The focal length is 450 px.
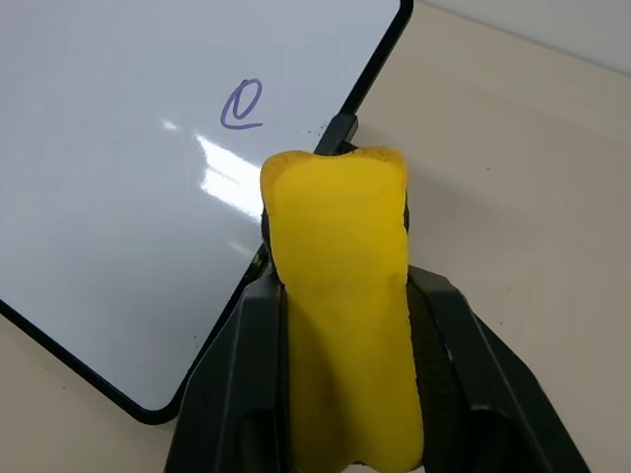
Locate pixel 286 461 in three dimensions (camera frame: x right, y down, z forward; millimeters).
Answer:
(-4, 32, 64)

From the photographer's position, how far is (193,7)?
19.5 centimetres

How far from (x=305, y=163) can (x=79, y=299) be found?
0.445 feet

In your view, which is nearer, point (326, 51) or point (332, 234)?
point (332, 234)

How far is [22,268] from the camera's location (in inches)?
7.30

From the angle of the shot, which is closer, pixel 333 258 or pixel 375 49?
pixel 333 258

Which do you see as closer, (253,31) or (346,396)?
(346,396)

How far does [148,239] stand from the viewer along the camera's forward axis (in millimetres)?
179

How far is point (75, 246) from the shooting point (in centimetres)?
18.4

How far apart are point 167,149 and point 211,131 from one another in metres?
0.021

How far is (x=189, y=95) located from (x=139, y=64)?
0.030 metres

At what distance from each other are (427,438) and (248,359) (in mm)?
32

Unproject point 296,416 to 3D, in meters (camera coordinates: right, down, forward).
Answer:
(-0.003, 0.030, 0.074)

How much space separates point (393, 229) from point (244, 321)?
0.033 metres

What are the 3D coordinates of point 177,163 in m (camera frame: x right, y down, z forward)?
(-0.057, -0.030, 0.183)

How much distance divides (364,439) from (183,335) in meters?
0.110

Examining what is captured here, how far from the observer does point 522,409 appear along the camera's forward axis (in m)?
0.063

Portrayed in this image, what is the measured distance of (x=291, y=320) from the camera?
78 millimetres

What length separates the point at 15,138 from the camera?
200 mm

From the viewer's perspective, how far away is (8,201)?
0.193m

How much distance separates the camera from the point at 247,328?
0.223ft
